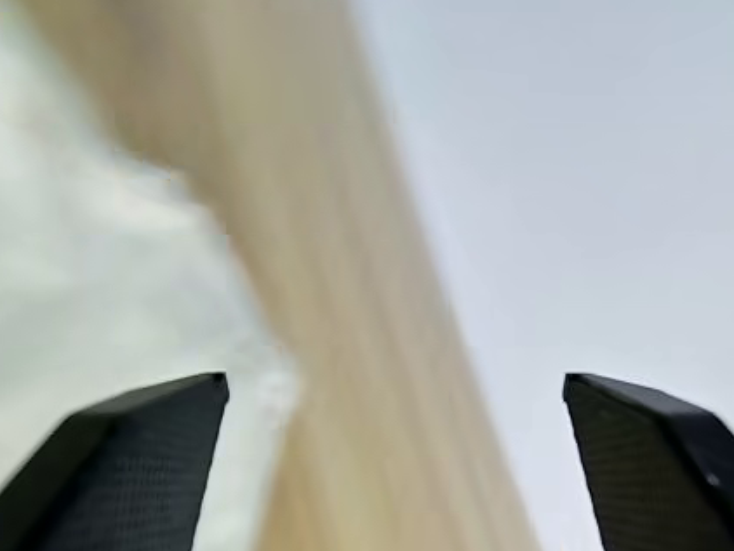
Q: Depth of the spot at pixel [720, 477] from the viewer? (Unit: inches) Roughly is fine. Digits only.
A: 2
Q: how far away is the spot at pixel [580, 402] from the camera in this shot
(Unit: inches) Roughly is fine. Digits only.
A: 4
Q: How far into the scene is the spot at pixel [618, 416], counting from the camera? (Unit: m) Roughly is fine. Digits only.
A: 0.08
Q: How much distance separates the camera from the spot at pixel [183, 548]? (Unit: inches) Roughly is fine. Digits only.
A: 3
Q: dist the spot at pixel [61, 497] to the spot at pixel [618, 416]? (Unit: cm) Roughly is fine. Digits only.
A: 7
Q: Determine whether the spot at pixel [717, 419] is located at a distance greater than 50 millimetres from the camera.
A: yes
